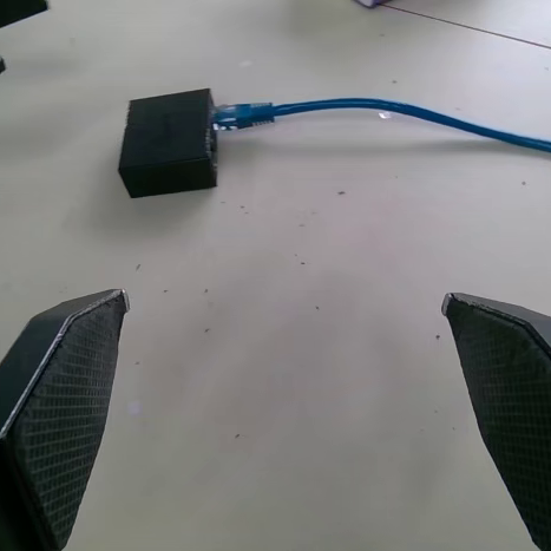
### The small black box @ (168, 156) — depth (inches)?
about 8.7 inches

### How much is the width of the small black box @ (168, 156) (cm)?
about 4.6 centimetres

